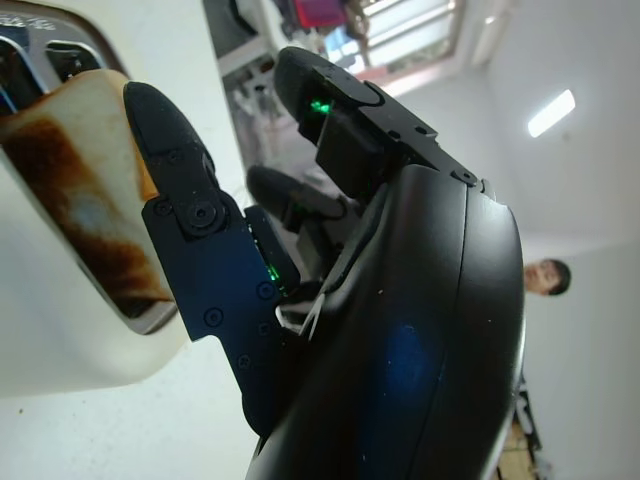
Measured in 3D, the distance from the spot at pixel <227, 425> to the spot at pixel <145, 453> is 123 millimetres.
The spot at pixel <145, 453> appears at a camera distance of 278 millimetres.
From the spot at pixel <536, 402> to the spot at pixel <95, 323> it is 3636 millimetres.
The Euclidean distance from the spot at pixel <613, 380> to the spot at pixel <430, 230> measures 3787 millimetres.
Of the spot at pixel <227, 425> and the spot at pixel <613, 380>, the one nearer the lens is the spot at pixel <227, 425>.
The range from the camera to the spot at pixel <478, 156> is 3394 millimetres.
